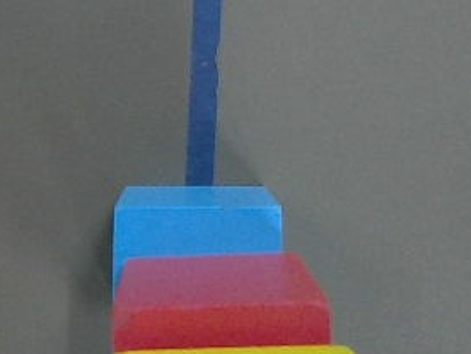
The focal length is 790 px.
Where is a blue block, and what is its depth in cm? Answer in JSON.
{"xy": [161, 221], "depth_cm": 22.4}
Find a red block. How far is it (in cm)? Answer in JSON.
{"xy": [238, 300], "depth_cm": 18.7}
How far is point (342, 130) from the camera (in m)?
0.277
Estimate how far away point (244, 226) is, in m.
0.223
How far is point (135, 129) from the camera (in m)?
0.278
